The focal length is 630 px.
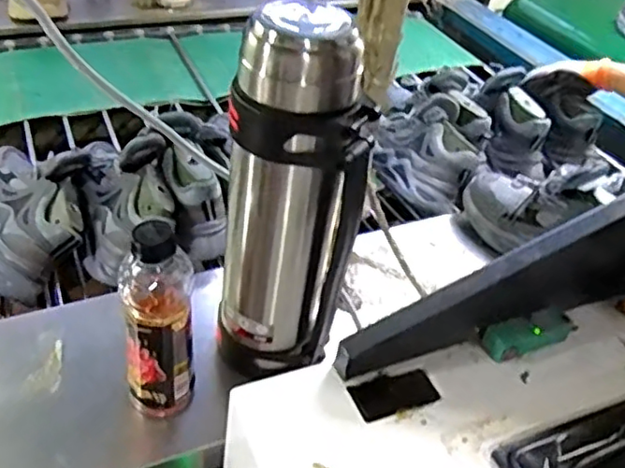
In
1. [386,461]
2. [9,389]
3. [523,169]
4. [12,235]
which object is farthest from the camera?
[523,169]

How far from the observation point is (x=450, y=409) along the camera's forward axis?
55.0 centimetres

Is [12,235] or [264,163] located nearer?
[264,163]

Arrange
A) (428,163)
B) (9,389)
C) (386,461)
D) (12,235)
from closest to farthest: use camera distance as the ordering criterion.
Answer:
(386,461) < (9,389) < (12,235) < (428,163)

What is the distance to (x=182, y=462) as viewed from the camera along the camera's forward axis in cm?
65.0

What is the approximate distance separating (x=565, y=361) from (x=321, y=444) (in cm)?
25.1

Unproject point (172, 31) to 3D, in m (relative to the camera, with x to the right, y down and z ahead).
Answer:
(-0.322, -0.467, 1.407)

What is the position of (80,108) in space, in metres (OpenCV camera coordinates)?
(-0.414, -0.224, 1.091)

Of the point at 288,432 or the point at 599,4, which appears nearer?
the point at 288,432

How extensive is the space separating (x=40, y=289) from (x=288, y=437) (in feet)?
1.46

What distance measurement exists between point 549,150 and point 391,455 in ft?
2.65

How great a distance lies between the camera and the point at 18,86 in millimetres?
1127

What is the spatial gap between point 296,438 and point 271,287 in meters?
0.18

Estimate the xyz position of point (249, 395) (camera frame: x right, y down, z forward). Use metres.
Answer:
(-0.054, 0.136, 0.535)

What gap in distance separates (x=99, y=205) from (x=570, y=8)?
1557 millimetres

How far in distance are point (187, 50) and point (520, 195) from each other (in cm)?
87.0

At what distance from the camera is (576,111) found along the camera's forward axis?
115.4 centimetres

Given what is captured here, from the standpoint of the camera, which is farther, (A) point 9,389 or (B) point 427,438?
(A) point 9,389

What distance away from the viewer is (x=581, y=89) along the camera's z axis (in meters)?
1.17

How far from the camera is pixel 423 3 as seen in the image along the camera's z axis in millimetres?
1710

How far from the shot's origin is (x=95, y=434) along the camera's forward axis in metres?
0.65

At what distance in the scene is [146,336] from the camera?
23.42 inches

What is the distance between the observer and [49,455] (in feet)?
2.05
